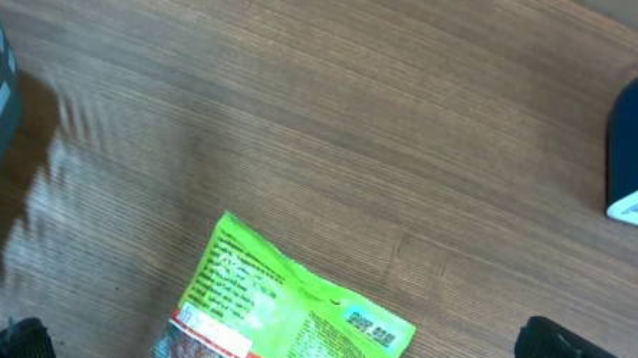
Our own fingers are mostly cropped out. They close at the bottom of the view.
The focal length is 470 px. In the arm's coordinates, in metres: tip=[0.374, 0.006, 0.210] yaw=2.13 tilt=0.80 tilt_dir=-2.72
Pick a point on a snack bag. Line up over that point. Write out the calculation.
Snack bag: pixel (278, 344)
Where the gripper would land: (237, 341)
Gap right in the picture ~ 0.023 m
Gap up in the picture ~ 0.000 m
Picture right, in the arm's axes = (cos(yaw), sin(yaw)) = (cos(2.13), sin(2.13)) = (-0.531, 0.848)
Picture up, in the arm's axes = (-sin(yaw), cos(yaw)) = (-0.848, -0.531)
Move = gap right * picture right + gap up * picture up = 0.023 * (-0.531, 0.848) + 0.000 * (-0.848, -0.531) = (-0.012, 0.020) m
Goal = tip + move = (0.374, 0.006) + (-0.012, 0.020) = (0.362, 0.026) m
Length of the move = sqrt((-0.012)**2 + 0.020**2) = 0.023 m
Lined up before moving (within 0.02 m)? 0.023 >= 0.02, so no
